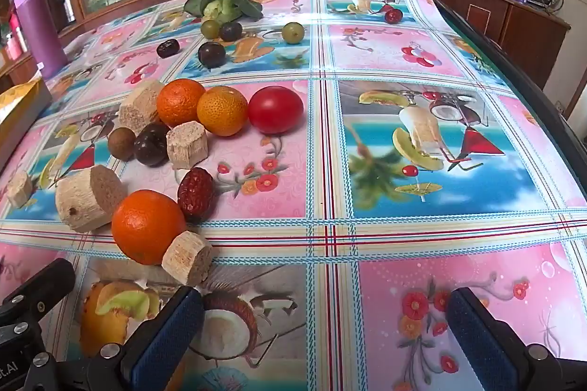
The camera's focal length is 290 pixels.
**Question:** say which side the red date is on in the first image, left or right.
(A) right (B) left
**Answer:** (B) left

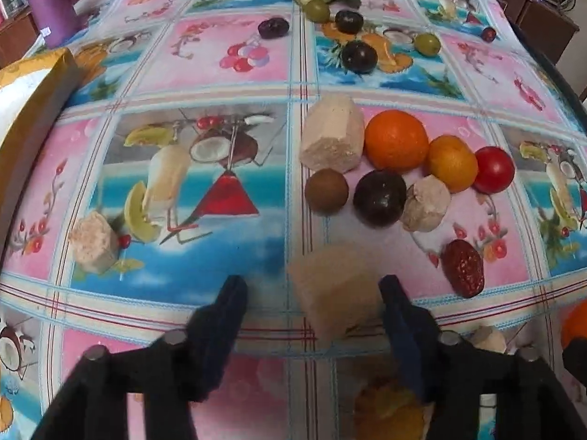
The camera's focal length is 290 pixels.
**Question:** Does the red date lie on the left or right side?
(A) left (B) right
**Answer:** (B) right

